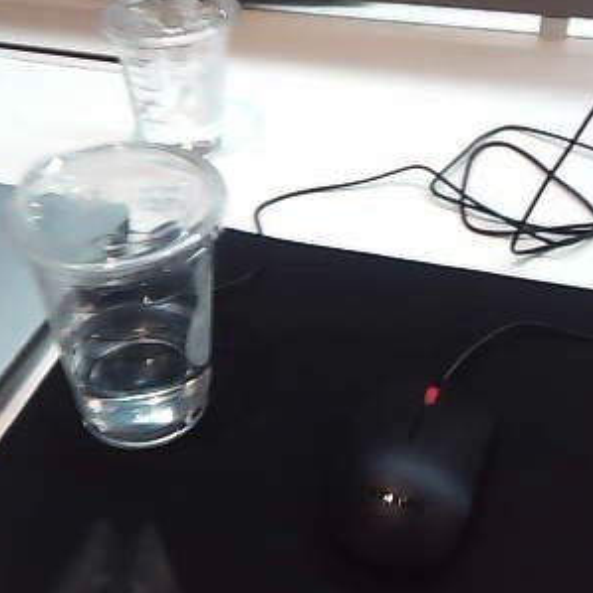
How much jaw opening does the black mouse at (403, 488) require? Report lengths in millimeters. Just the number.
53
